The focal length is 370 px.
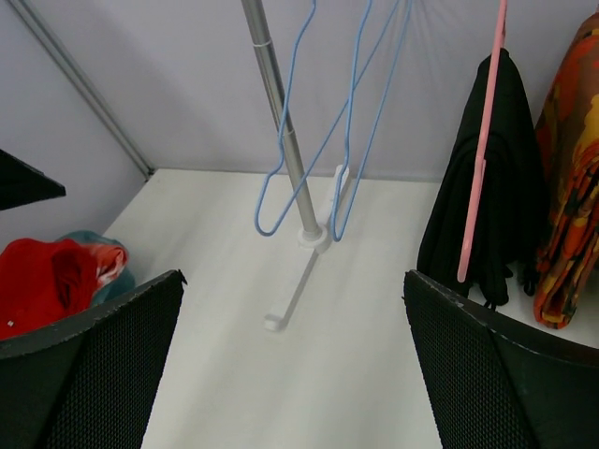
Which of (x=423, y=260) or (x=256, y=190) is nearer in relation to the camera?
(x=423, y=260)

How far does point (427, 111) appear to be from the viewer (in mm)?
611

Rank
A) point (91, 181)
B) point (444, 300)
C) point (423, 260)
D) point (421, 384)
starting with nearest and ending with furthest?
point (444, 300)
point (423, 260)
point (421, 384)
point (91, 181)

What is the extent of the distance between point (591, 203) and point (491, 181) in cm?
9.5

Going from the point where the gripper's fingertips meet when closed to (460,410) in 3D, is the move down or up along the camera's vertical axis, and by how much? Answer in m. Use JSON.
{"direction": "down", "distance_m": 0.030}

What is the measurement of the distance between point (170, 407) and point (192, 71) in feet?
1.998

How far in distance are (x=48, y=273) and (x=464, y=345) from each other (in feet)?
2.274

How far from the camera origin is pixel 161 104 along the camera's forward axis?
83.5 cm

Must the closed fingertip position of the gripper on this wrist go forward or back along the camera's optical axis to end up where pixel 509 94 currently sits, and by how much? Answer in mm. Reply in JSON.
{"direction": "forward", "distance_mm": 214}

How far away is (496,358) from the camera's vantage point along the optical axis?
82mm

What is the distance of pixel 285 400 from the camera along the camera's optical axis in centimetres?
50.1

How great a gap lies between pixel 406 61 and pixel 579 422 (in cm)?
58.8

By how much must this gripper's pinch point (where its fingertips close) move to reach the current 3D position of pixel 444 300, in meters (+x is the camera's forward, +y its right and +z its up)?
(-0.036, 0.048, -0.002)

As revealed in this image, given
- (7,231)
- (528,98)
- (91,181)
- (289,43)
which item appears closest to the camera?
(528,98)

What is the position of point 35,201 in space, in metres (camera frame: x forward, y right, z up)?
(0.400, -0.291, 0.029)

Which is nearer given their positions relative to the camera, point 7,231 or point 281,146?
point 281,146

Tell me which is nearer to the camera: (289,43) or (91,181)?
(289,43)

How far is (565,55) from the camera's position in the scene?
42.6cm

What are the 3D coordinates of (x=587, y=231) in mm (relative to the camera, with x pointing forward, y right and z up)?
(348, 277, -4)

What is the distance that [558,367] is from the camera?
6.3cm

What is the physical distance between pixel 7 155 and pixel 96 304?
0.338m

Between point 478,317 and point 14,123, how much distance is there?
957mm

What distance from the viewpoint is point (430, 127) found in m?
0.631

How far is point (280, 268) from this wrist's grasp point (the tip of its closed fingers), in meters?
0.511

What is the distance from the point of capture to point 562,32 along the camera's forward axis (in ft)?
1.484

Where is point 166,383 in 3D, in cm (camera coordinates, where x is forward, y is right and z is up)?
(57.4, -21.0, -24.5)

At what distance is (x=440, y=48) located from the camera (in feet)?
1.725
